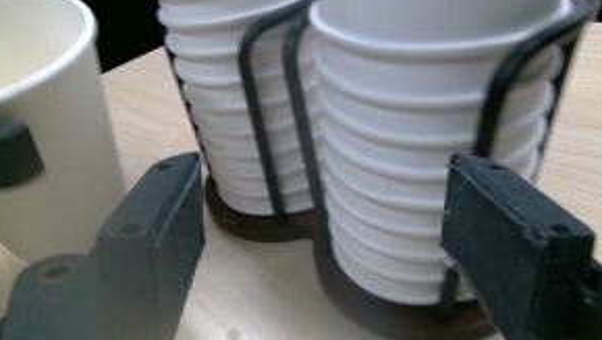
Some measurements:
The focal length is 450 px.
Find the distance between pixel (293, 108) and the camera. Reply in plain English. The range from the camera to pixel (293, 108) is 0.190 meters.
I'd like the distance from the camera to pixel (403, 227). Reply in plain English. The estimated depth of pixel (403, 227) from the camera is 0.174 meters.
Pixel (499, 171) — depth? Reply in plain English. The z-distance from the camera to pixel (499, 171) is 0.093 meters.
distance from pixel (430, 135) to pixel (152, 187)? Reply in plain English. Measured in 3D, the distance from pixel (430, 135) to pixel (152, 187) is 0.097 meters.
